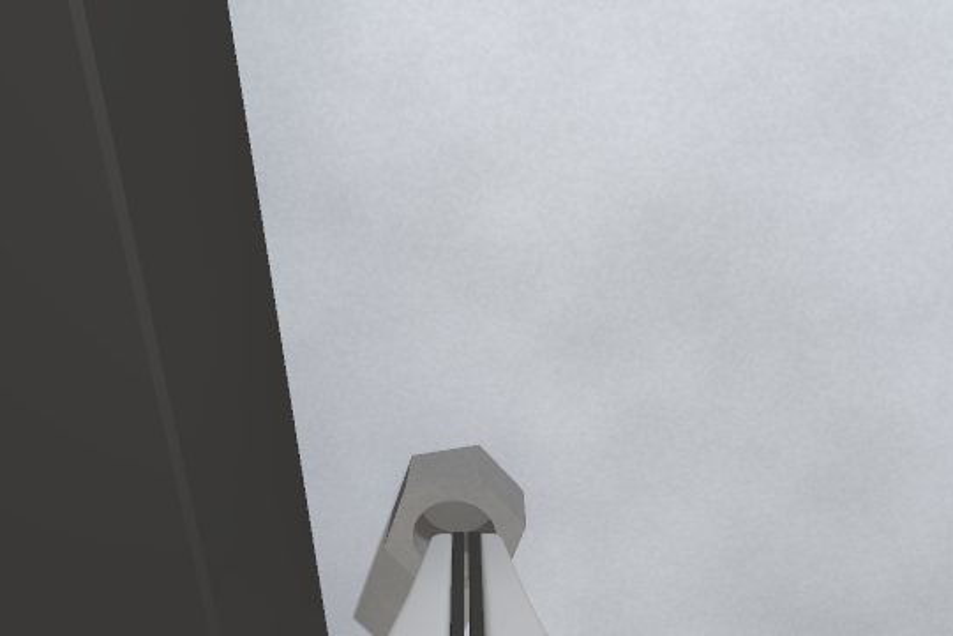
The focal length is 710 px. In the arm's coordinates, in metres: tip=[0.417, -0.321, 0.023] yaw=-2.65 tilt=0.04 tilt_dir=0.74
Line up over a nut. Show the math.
Nut: at (459, 483)
Spot straight below the gripper: (469, 488)
Gap right in the image ≈ -0.002 m
Gap up in the image ≈ 0.008 m
Image right, in the arm's axes = (cos(yaw), sin(yaw)) = (cos(-2.65), sin(-2.65)) = (-0.882, -0.472)
Image up, in the arm's axes = (-sin(yaw), cos(yaw)) = (0.472, -0.882)
Move = gap right * image right + gap up * image up = -0.002 * (-0.882, -0.472) + 0.008 * (0.472, -0.882) = (0.006, -0.006) m
Goal = tip + move = (0.417, -0.321) + (0.006, -0.006) = (0.423, -0.327) m
Distance to move = sqrt(0.006^2 + (-0.006)^2) = 0.008 m
Lined up before moving (within 0.02 m)? 0.008 < 0.02, so yes
